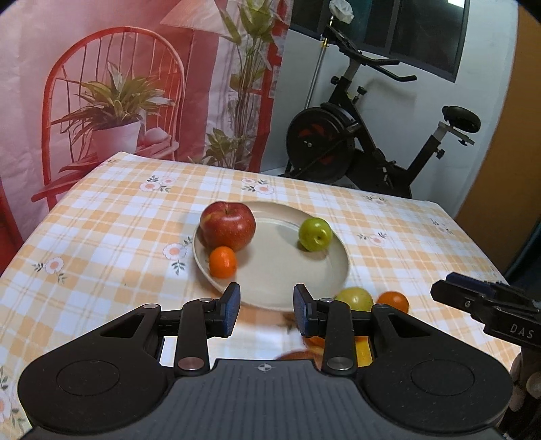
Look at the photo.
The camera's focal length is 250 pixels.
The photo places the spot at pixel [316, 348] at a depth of 23 centimetres.
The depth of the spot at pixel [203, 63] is 61 centimetres.
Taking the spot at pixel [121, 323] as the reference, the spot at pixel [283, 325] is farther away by 17 centimetres.
